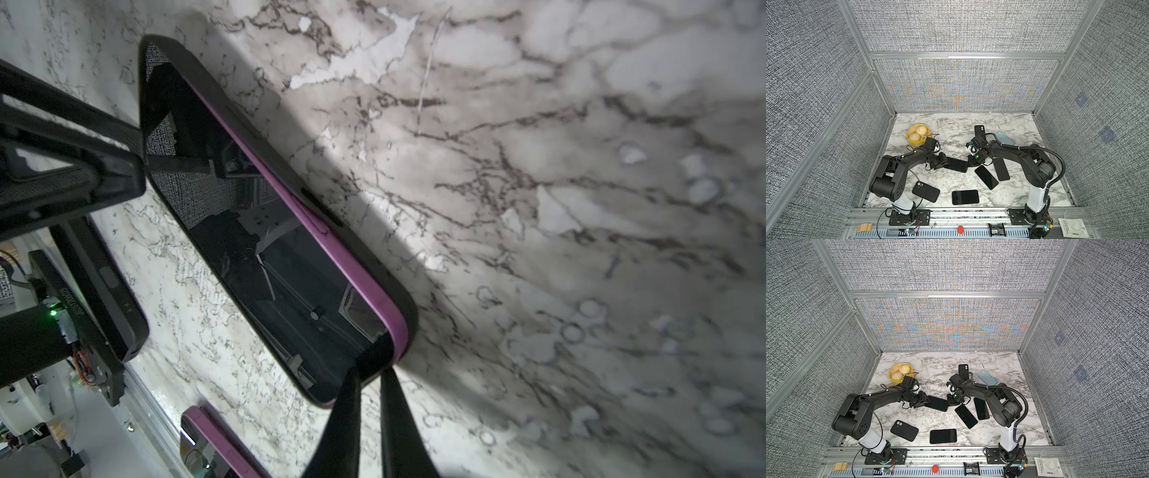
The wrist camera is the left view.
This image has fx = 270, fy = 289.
[INFO] the black phone case @ <368, 263> forward separation from fingertips along the approach axis (centimetres): 1.4
[INFO] jaw alignment to the black phone case @ <368, 263> (centimetres; count right and down as positive): (+0.0, -3.7)
